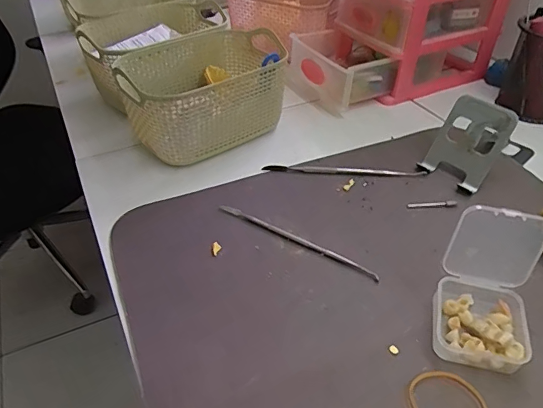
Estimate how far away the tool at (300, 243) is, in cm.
35.9
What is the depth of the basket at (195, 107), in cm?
47.9
